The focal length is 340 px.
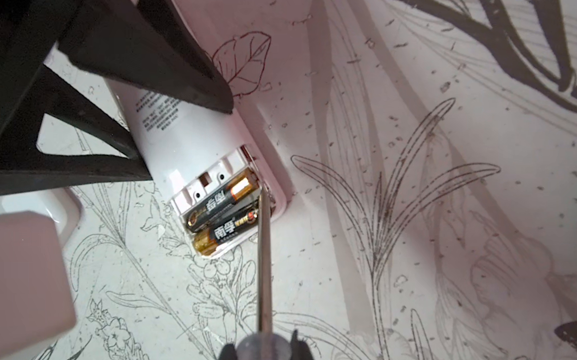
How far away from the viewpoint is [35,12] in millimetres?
83

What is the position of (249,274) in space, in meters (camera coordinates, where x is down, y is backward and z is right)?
(0.045, -0.175, -0.021)

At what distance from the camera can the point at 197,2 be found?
175mm

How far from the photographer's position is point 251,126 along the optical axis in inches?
6.69

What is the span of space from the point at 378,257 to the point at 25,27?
0.490ft

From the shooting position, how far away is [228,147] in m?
0.157

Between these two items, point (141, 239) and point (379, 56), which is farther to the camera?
point (141, 239)

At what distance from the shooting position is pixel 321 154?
0.528ft

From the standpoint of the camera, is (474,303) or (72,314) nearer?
(72,314)

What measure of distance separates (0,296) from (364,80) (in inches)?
5.61

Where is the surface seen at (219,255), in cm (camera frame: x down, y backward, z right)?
(3.7, -17.6, -3.7)

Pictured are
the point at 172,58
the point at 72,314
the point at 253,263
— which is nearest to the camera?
the point at 72,314

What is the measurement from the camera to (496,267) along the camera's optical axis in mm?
144

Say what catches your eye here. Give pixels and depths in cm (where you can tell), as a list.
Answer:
- outer battery [224,233]: 16.1 cm
- clear-handled screwdriver [264,274]

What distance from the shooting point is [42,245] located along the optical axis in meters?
0.072

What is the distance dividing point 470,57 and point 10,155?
0.618ft

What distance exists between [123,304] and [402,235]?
163 mm

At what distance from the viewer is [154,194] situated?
18.8 cm
